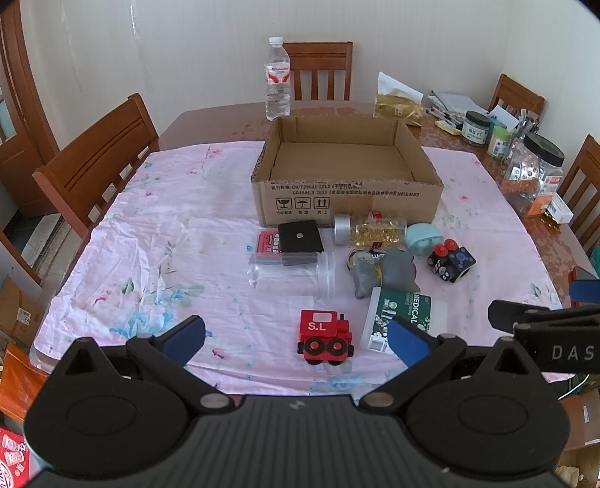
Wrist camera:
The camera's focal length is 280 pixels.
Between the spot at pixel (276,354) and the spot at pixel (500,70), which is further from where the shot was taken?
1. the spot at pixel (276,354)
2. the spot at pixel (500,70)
2
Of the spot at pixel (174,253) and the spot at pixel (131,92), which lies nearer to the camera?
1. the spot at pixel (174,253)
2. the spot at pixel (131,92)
1
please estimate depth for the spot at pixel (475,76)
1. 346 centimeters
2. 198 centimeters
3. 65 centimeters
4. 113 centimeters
4
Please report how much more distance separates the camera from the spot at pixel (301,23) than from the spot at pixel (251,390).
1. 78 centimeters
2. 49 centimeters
1
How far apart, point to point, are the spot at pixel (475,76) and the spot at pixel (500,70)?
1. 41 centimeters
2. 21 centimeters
2
